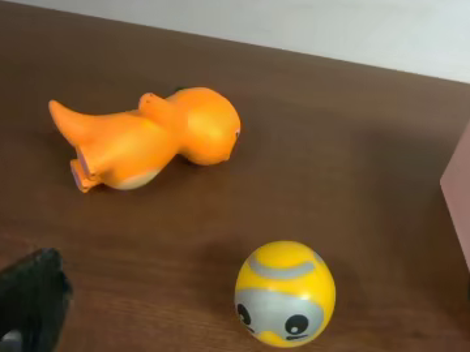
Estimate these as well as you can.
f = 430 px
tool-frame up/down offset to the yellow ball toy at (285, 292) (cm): down 11.0
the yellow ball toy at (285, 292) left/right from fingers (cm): right 0.7
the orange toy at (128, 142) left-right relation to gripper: left
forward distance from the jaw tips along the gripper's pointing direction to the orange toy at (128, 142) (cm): 19.6
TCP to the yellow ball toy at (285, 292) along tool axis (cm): 9.1
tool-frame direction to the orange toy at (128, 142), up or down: down
